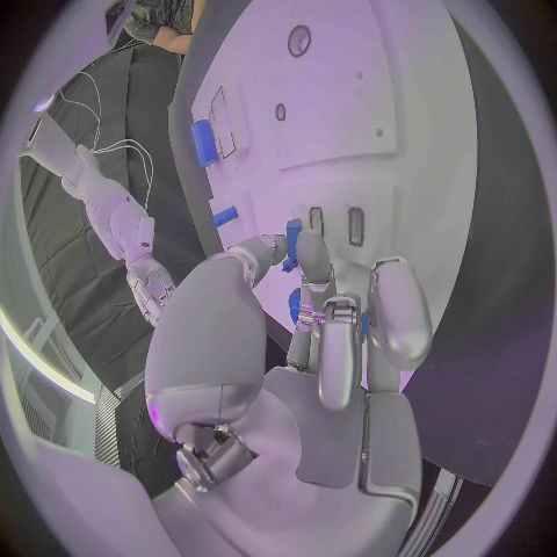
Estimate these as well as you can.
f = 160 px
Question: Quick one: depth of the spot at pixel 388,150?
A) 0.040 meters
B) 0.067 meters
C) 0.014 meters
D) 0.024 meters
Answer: B

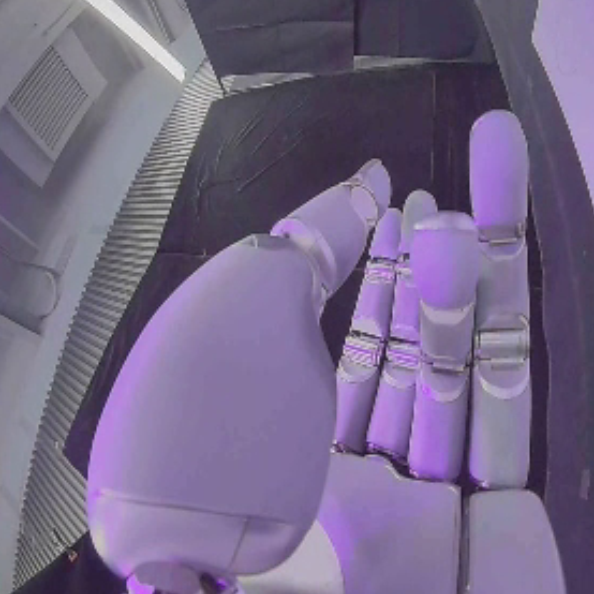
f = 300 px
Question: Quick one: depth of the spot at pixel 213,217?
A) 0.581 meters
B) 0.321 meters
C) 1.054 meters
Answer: C

